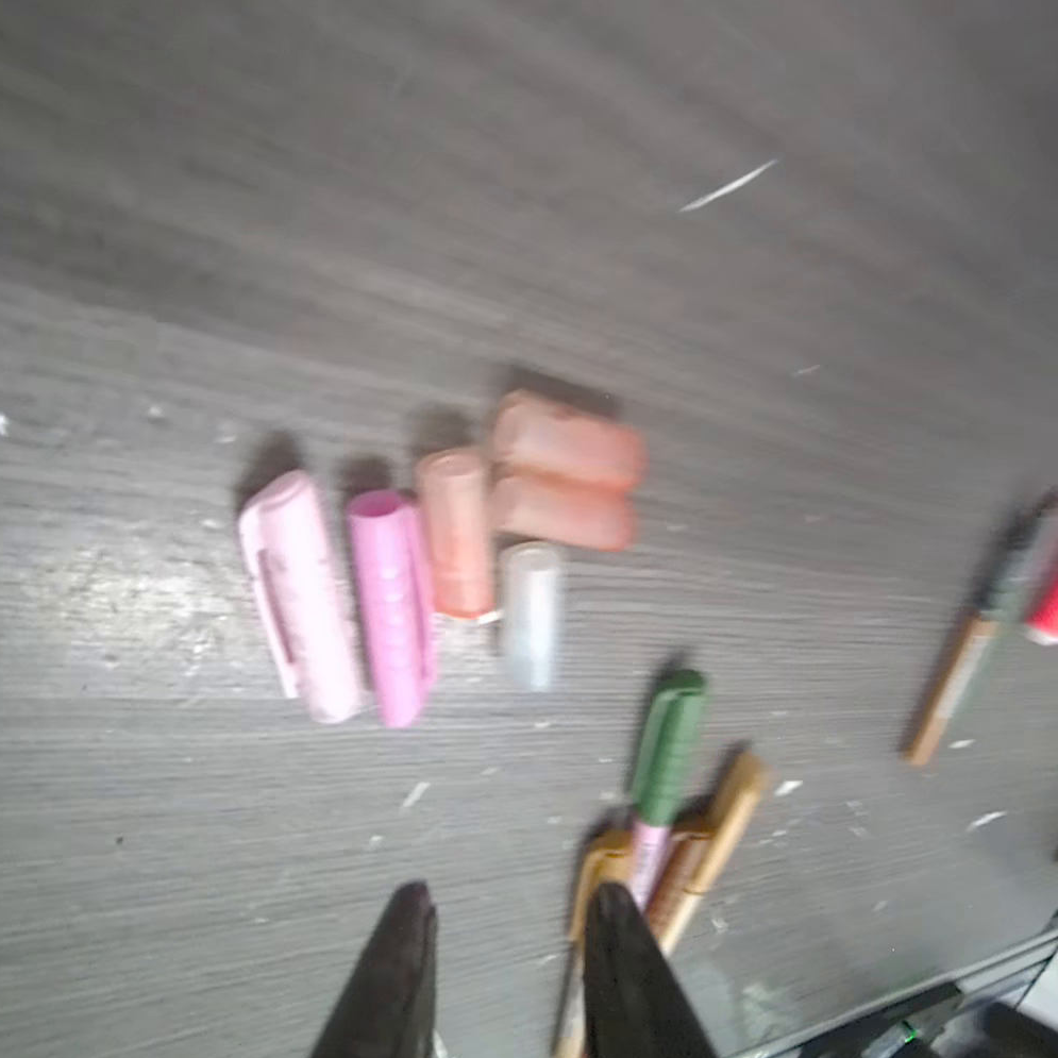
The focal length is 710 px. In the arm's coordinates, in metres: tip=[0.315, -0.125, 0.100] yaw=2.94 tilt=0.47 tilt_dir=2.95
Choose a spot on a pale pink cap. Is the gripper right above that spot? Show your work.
Pale pink cap: at (284, 540)
Spot straight below the gripper: (334, 615)
Error right in the picture ≈ -0.008 m
Error up in the picture ≈ 0.019 m
Picture right, in the arm's axes = (cos(yaw), sin(yaw)) = (cos(2.94), sin(2.94)) = (-0.980, 0.200)
Picture up, in the arm's axes = (-sin(yaw), cos(yaw)) = (-0.200, -0.980)
Move = error right × picture right + error up × picture up = -0.008 × (-0.980, 0.200) + 0.019 × (-0.200, -0.980) = (0.004, -0.020) m
Target = tip + move = (0.315, -0.125) + (0.004, -0.020) = (0.319, -0.145) m
Length of the move = √(0.004² + (-0.020)²) = 0.02040 m
Lined up (within 0.02 m)? 0.02040 ≥ 0.02, so no
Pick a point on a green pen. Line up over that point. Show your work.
Green pen: at (674, 718)
Spot straight below the gripper: (334, 615)
Error right in the picture ≈ 0.107 m
Error up in the picture ≈ -0.071 m
Picture right, in the arm's axes = (cos(yaw), sin(yaw)) = (cos(2.94), sin(2.94)) = (-0.980, 0.200)
Picture up, in the arm's axes = (-sin(yaw), cos(yaw)) = (-0.200, -0.980)
Move = error right × picture right + error up × picture up = 0.107 × (-0.980, 0.200) + (-0.071) × (-0.200, -0.980) = (-0.091, 0.091) m
Target = tip + move = (0.315, -0.125) + (-0.091, 0.091) = (0.224, -0.034) m
Length of the move = √((-0.091)² + 0.091²) = 0.129 m
Lined up to begin with (within 0.02 m)? 0.129 ≥ 0.02, so no
